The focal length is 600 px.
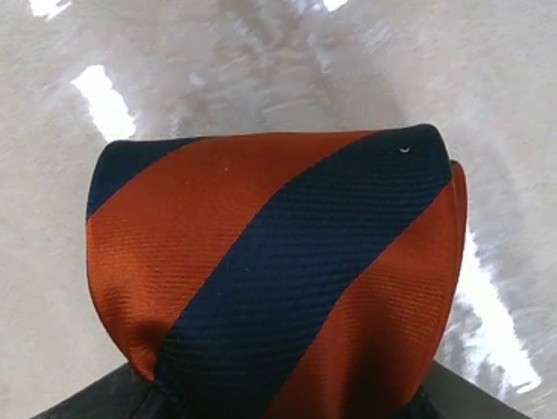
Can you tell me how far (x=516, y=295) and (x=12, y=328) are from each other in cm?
13.5

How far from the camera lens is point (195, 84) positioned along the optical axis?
149 mm

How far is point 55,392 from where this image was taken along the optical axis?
16.5 cm

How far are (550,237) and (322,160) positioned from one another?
3.01 inches

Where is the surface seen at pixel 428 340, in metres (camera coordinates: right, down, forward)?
(0.023, 0.020, 0.089)

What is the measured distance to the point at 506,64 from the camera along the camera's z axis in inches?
5.51

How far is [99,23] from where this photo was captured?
0.149 m

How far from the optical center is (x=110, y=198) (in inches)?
3.80

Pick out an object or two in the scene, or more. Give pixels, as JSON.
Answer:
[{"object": "tie", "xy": [273, 318]}]

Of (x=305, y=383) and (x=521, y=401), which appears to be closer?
(x=305, y=383)

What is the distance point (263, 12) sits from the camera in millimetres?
144

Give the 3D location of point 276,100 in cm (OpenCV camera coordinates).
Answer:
(0.0, -2.6, 14.7)

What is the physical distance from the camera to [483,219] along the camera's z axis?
14.6 centimetres

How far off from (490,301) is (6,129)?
131 mm

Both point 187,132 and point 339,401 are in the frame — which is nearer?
point 339,401

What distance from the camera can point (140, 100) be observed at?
151mm
